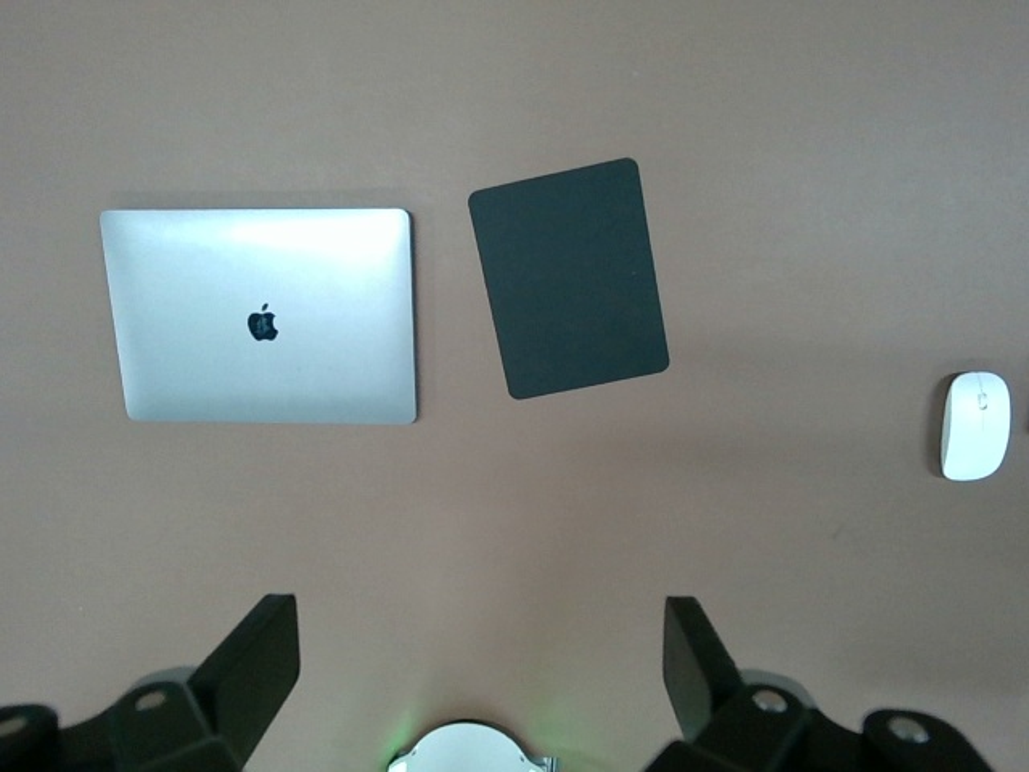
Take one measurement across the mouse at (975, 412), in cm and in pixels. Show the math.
Real span: about 10.9 cm
Edges: (975, 372), (975, 478)
Span in the image = 478 - 372 = 106 px
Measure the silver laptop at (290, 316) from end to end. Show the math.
Real span: about 30.2 cm
Edges: (114, 316), (412, 316)
Span in the image = 412 - 114 = 298 px
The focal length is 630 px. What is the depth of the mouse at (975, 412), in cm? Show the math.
Distance from the camera = focal length * real span / span in the image = 630 * 10.9 / 106 = 64.8 cm
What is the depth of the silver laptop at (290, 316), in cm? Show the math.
Distance from the camera = focal length * real span / span in the image = 630 * 30.2 / 298 = 63.8 cm
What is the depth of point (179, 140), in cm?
58.8
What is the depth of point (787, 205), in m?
0.589
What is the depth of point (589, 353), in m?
0.622
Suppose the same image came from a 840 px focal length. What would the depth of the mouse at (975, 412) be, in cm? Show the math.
Distance from the camera = focal length * real span / span in the image = 840 * 10.9 / 106 = 86.4 cm
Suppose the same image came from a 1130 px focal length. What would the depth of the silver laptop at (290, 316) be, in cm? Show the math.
Distance from the camera = focal length * real span / span in the image = 1130 * 30.2 / 298 = 114.5 cm
